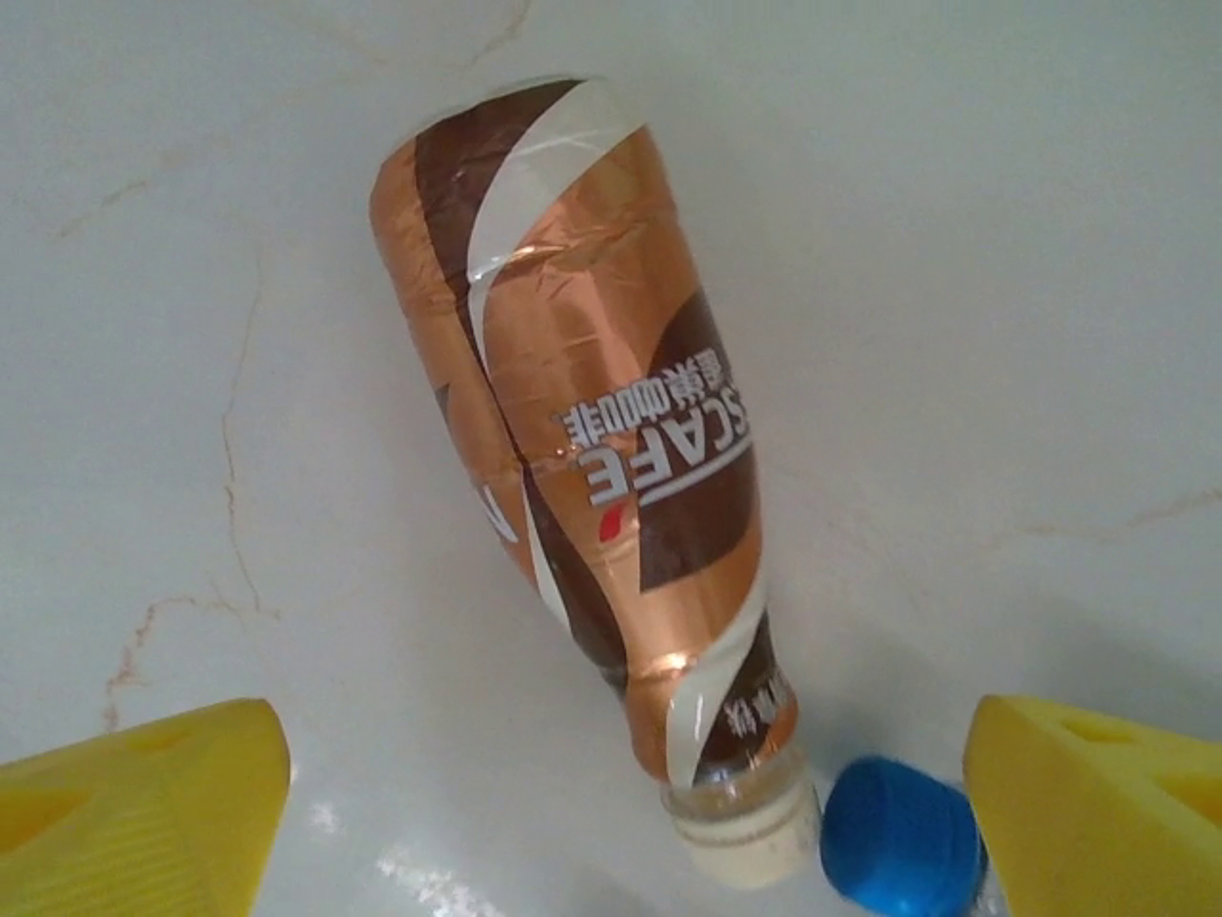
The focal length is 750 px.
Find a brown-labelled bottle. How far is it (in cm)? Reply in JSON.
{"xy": [537, 256], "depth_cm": 12.5}
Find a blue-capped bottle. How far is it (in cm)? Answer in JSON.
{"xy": [902, 849], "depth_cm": 14.5}
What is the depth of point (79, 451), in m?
0.180
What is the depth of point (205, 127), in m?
0.184
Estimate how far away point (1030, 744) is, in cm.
8.0
